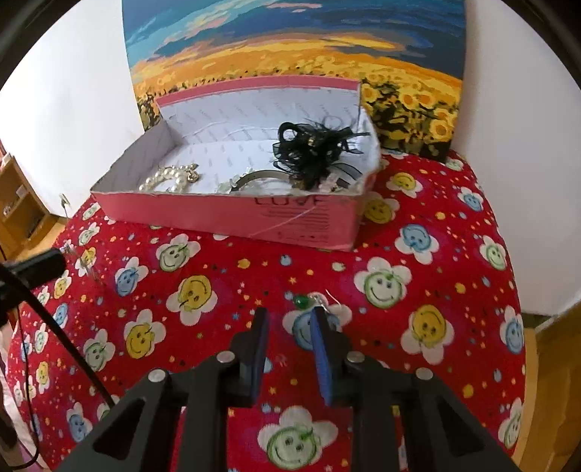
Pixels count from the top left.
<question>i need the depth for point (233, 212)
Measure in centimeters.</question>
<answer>15.2</answer>
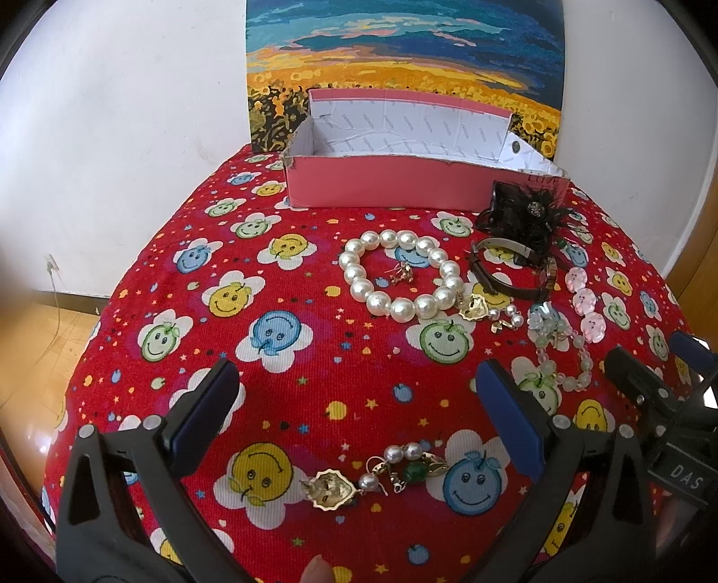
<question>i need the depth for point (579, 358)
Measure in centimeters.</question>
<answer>12.1</answer>
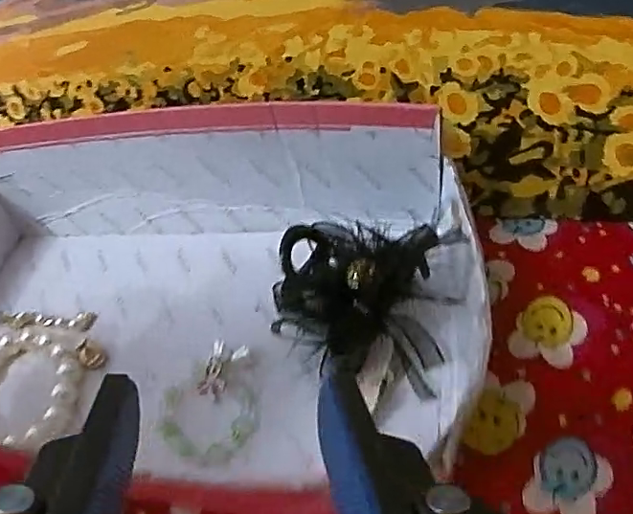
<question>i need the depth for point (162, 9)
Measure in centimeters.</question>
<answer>27.4</answer>
